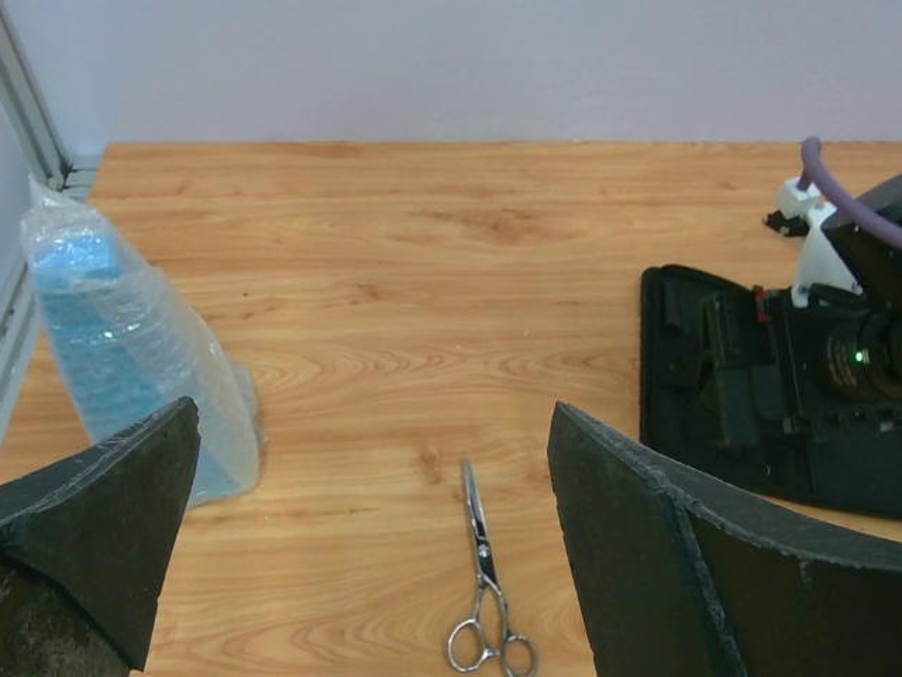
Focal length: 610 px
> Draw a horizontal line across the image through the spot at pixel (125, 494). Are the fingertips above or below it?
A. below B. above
B
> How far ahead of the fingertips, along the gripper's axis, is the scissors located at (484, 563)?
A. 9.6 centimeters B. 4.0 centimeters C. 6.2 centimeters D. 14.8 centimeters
C
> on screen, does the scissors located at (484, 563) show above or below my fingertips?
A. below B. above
A
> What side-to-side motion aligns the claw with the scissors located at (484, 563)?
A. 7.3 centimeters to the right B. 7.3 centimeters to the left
A
